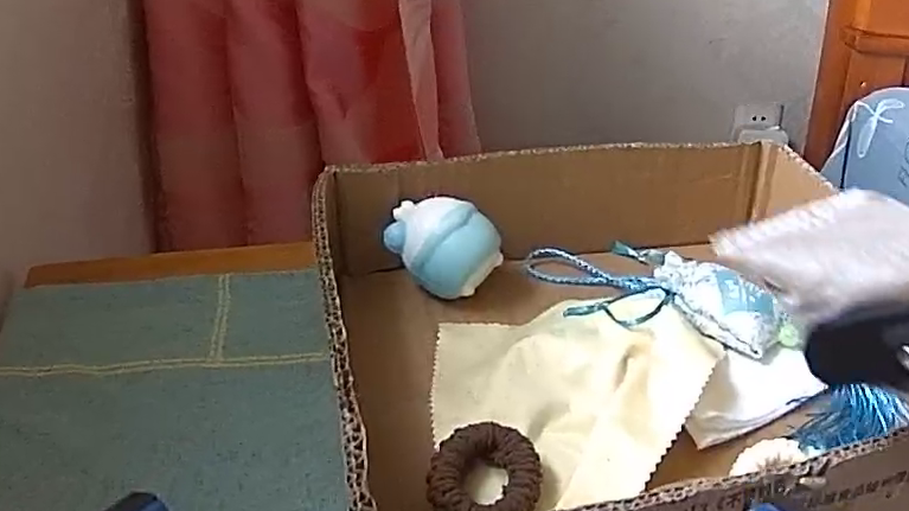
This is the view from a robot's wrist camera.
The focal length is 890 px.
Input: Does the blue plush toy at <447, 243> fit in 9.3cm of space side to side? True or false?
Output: True.
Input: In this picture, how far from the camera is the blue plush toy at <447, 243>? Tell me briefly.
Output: The depth is 40.9cm.
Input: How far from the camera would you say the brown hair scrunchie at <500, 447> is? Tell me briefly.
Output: Looks like 32.0cm.
